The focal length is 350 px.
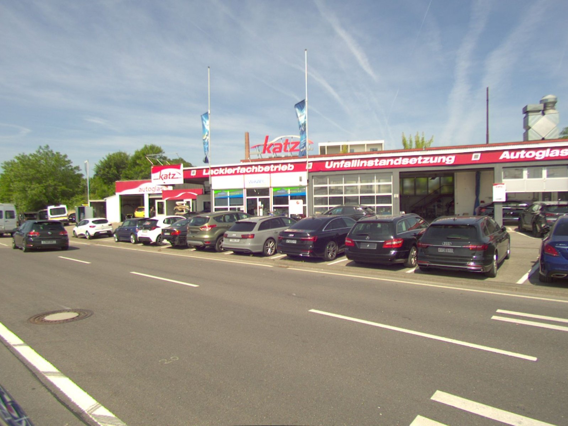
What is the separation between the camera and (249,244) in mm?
12875

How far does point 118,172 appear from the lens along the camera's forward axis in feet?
178

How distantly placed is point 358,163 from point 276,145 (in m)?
10.1

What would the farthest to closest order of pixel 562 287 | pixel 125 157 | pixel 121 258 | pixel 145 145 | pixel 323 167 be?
pixel 125 157 > pixel 145 145 > pixel 323 167 > pixel 121 258 > pixel 562 287

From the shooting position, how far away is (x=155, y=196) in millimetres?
40440

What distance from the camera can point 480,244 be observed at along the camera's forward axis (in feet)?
27.2

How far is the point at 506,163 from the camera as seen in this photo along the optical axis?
822 inches

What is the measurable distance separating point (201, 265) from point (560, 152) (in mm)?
20568

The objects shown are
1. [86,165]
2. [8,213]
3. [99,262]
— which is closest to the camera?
[99,262]

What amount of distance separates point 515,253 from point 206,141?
21639 millimetres

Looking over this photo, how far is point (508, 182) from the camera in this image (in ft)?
69.1

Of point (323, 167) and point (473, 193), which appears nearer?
point (323, 167)

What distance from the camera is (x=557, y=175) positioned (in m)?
25.0

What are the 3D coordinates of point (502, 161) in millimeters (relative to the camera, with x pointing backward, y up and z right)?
(-20953, 2921, 12661)

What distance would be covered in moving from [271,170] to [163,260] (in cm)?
1411

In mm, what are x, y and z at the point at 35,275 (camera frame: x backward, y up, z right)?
(-8899, -1559, -6368)

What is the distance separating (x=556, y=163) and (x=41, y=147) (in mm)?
67103

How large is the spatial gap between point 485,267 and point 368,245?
2.94 metres

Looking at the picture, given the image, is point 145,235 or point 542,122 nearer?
point 145,235

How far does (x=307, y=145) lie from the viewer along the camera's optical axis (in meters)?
24.5

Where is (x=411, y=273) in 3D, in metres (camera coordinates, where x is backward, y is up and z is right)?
(-8.80, -1.44, 3.14)

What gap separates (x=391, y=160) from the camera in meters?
22.8

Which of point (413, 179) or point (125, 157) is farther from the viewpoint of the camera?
point (125, 157)
